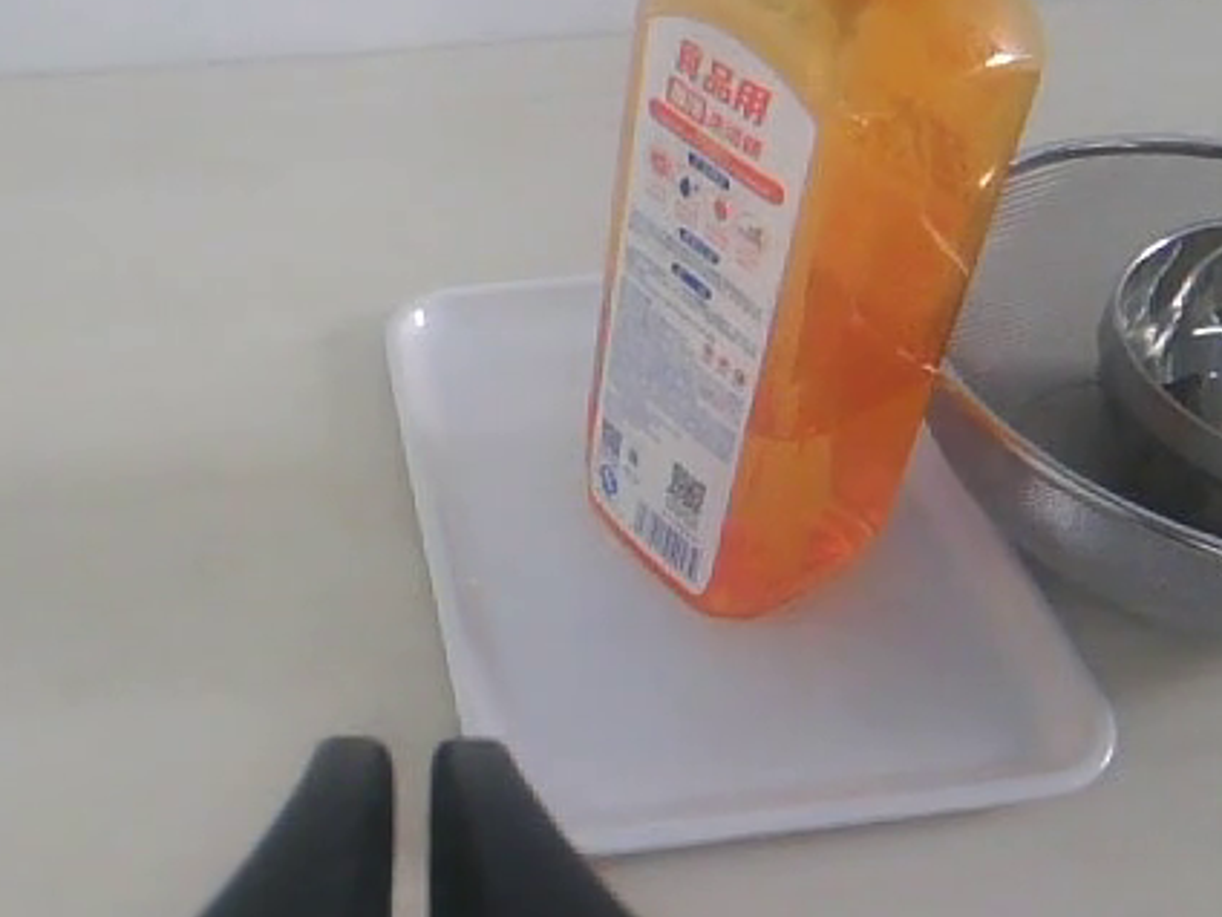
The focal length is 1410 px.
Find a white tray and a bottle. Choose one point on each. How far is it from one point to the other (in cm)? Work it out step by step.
White tray: pixel (923, 690), depth ~ 44.2 cm
Bottle: pixel (831, 85), depth ~ 31.5 cm
Gap across the image ~ 16.3 cm
Depth gap = 44.2 - 31.5 = 12.7 cm
Total distance = sqrt(gap across the image**2 + depth gap**2) = sqrt(16.3**2 + 12.7**2) = 20.7 cm
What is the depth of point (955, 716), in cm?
43.5
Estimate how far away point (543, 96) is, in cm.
68.8
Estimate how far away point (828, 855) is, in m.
0.40
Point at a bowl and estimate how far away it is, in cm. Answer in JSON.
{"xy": [1096, 200], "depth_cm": 52.0}
